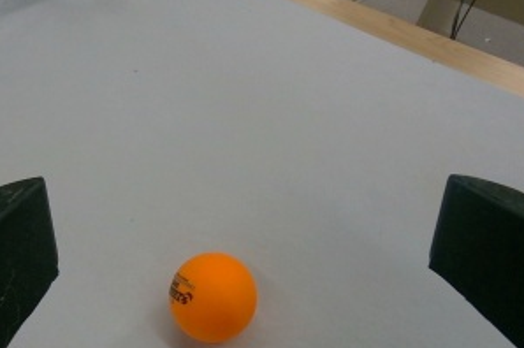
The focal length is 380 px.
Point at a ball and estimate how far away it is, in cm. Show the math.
Location: (213, 297)
Opposite edges: (180, 329), (244, 266)
Size in the image = √((244 - 180)² + (329 - 266)²) = 90 px
True size ≈ 3.9 cm
Depth = focal length · true size / size in the image = 380 · 3.9 / 90 = 16.5 cm
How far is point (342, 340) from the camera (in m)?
0.187
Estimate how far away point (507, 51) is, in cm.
124.6
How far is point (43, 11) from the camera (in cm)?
36.3
